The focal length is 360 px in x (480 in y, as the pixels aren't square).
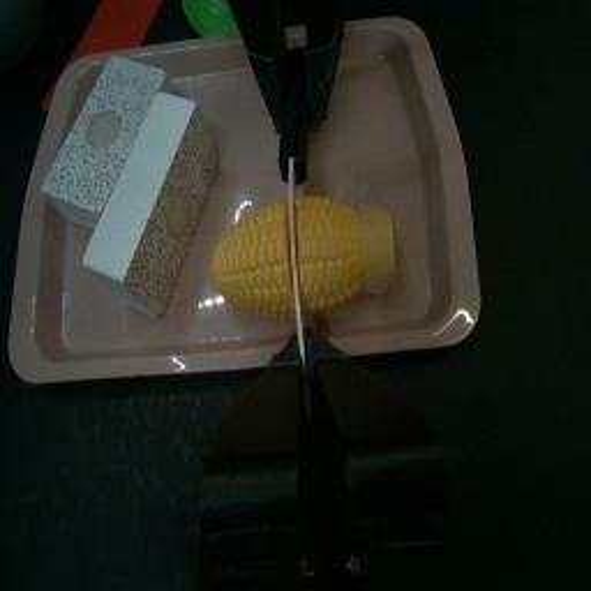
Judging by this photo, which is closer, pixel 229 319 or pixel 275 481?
pixel 275 481

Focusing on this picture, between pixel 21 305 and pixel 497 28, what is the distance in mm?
301

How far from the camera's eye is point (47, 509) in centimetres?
16.8

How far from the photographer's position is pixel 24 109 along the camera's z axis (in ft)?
0.78

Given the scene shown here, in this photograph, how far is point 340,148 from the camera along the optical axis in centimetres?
21.0

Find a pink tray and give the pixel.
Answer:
[439, 139]

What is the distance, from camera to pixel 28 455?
17.6cm

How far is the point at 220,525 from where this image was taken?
0.227ft

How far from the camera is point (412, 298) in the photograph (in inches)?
6.98

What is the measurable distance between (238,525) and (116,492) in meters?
0.13

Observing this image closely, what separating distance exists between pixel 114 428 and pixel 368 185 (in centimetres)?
16.2

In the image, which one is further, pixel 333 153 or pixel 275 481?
pixel 333 153

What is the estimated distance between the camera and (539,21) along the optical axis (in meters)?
0.23

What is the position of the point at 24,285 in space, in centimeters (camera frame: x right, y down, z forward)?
(-14.2, -0.5, 18.7)

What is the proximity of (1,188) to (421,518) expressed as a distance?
0.27 m

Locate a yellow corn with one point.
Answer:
(312, 250)

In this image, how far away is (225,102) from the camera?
0.22m

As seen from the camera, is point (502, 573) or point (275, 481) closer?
point (275, 481)

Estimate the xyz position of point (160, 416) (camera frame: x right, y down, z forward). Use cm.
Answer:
(-6.7, 4.4, 17.8)
